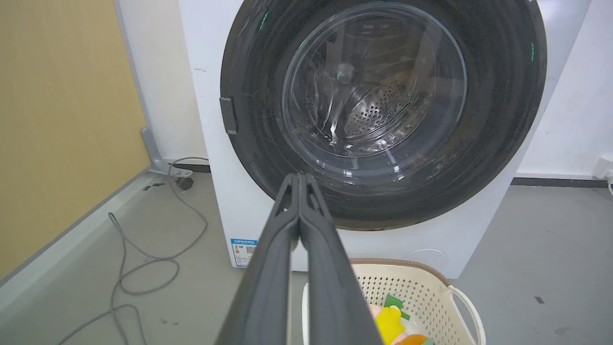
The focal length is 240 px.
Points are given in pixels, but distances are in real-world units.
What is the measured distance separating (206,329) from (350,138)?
0.547 metres

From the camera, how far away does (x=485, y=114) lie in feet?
1.177

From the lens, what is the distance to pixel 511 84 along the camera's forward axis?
1.068 feet

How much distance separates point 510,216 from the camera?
841 mm

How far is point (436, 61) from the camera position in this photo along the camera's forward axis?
0.376 m

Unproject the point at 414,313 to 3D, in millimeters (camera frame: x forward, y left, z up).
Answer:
(518, -251, -330)

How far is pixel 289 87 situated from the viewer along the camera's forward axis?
16.32 inches

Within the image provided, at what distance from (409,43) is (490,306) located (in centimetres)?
65.6

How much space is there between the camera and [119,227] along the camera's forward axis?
0.830m

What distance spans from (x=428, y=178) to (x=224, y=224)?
1.494ft

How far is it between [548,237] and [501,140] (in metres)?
0.702

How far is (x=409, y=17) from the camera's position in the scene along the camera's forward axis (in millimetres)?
340

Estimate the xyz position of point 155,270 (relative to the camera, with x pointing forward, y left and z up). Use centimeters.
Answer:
(67.6, 43.3, -30.4)

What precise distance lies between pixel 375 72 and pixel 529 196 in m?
1.023

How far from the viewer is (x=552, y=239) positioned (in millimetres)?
738

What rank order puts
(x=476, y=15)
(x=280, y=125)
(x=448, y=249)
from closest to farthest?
(x=476, y=15)
(x=280, y=125)
(x=448, y=249)

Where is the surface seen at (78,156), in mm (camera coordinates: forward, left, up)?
(737, 731, 36)

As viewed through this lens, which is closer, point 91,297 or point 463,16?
point 463,16

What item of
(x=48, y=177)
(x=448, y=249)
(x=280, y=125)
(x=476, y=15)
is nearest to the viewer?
(x=476, y=15)

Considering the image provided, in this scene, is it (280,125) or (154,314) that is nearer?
(280,125)

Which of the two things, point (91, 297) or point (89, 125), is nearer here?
point (91, 297)

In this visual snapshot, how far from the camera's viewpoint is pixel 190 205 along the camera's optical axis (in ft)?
3.080

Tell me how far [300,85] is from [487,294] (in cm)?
70.8
